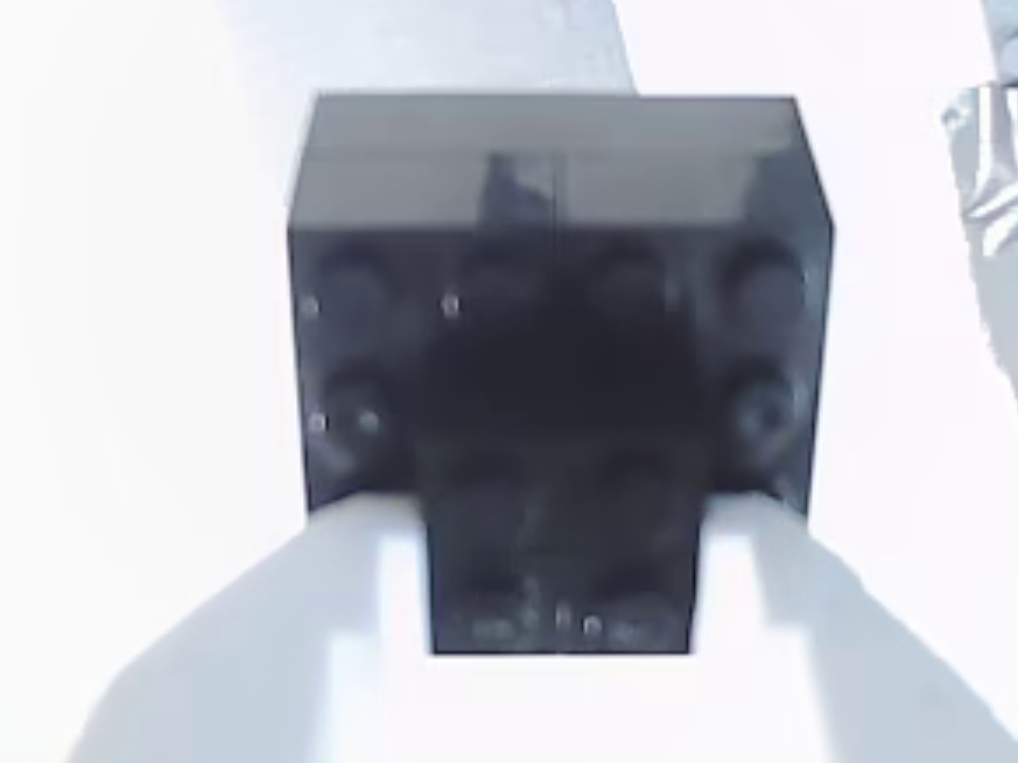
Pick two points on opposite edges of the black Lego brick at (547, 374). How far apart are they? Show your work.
Actual size ≈ 3.1 cm
Edge pixels: (299, 374), (820, 374)
Size in pixels = 820 - 299 = 521 px
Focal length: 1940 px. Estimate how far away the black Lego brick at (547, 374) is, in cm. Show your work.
Depth = focal length · actual size / size in pixels = 1940 · 3.1 / 521 = 11.5 cm
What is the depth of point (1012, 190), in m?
0.232
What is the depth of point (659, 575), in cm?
11.5
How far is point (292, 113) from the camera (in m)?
0.252
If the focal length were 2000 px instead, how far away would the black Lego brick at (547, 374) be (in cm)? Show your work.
Depth = focal length · actual size / size in pixels = 2000 · 3.1 / 521 = 11.9 cm
